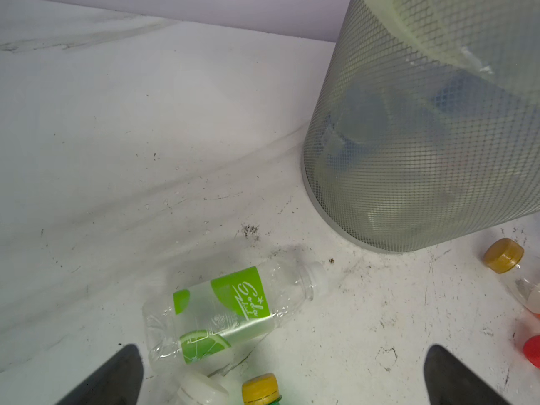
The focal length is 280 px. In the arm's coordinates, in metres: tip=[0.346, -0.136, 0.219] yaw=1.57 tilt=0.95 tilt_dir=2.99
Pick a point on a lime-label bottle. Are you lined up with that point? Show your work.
Lime-label bottle: pixel (227, 306)
Going straight down, the gripper lands at: (241, 359)
Error right in the picture ≈ -0.018 m
Error up in the picture ≈ 0.036 m
Picture right, in the arm's axes = (cos(yaw), sin(yaw)) = (cos(1.57), sin(1.57)) = (0.001, 1.000)
Picture up, in the arm's axes = (-sin(yaw), cos(yaw)) = (-1.000, 0.001)
Move = error right × picture right + error up × picture up = -0.018 × (0.001, 1.000) + 0.036 × (-1.000, 0.001) = (-0.036, -0.018) m
Target = tip + move = (0.346, -0.136) + (-0.036, -0.018) = (0.310, -0.154) m
Distance to move = √((-0.036)² + (-0.018)²) = 0.040 m
Lined up (within 0.02 m)? 0.040 ≥ 0.02, so no
